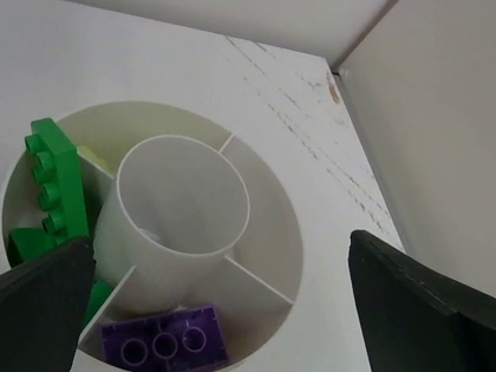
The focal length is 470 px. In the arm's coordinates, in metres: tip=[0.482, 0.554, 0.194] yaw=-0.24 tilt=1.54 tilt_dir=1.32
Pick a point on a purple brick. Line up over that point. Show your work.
Purple brick: at (164, 340)
Where the gripper would land: (127, 347)
Offset right in the image ≈ 0.019 m
Offset up in the image ≈ 0.007 m
Image right, in the arm's axes = (cos(yaw), sin(yaw)) = (cos(-0.24), sin(-0.24)) = (0.971, -0.238)
Image up, in the arm's axes = (-sin(yaw), cos(yaw)) = (0.238, 0.971)
Move = offset right * image right + offset up * image up = 0.019 * (0.971, -0.238) + 0.007 * (0.238, 0.971) = (0.020, 0.002) m
Goal = tip + move = (0.482, 0.554) + (0.020, 0.002) = (0.502, 0.556) m
Distance to move = sqrt(0.020^2 + 0.002^2) = 0.02010 m
Lined up before the move (within 0.02 m)? 0.02010 >= 0.02, so no
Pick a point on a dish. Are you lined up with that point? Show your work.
Dish: at (273, 207)
Where the gripper would land: (127, 347)
Offset right in the image ≈ 0.064 m
Offset up in the image ≈ 0.079 m
Image right, in the arm's axes = (cos(yaw), sin(yaw)) = (cos(-0.24), sin(-0.24)) = (0.971, -0.238)
Image up, in the arm's axes = (-sin(yaw), cos(yaw)) = (0.238, 0.971)
Move = offset right * image right + offset up * image up = 0.064 * (0.971, -0.238) + 0.079 * (0.238, 0.971) = (0.081, 0.061) m
Goal = tip + move = (0.482, 0.554) + (0.081, 0.061) = (0.563, 0.615) m
Distance to move = sqrt(0.081^2 + 0.061^2) = 0.101 m
Lined up (within 0.02 m)? 0.101 >= 0.02, so no
